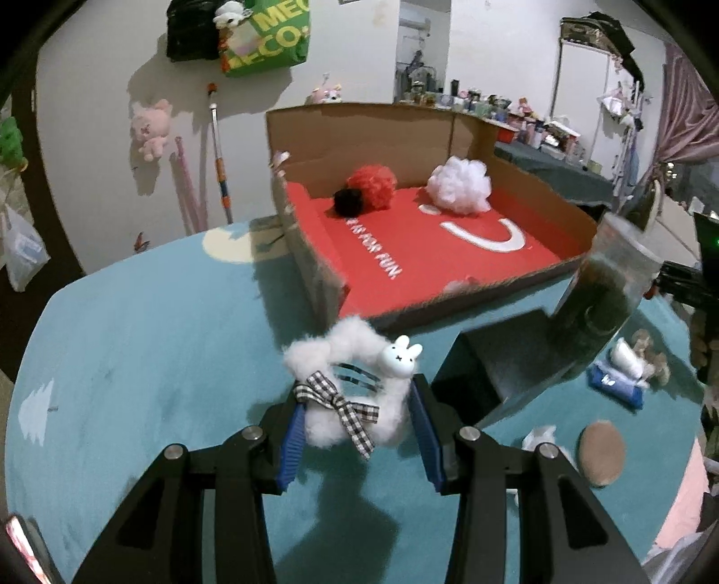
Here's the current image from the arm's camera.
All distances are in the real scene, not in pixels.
Estimate the distance that separates the spot at pixel (433,505) and the spot at pixel (137,366). Tell me briefly.

Looks like 236 mm.

What depth does the camera see the spot at pixel (487,160) at? Tell me briefly.

Approximately 386 mm.

Estimate the distance from the camera to the spot at pixel (433,505). Tell me briefly.

Roughly 120 mm from the viewpoint.

Using depth, how far is the spot at pixel (481,342) from the spot at pixel (456,202)? Tell me briefly.

approx 281 mm

please estimate depth for the spot at pixel (481,342)
Tell me briefly.

It's about 120 mm away.

Give me the range from the camera to the spot at pixel (271,487). Tell me briefly.

Around 63 mm.

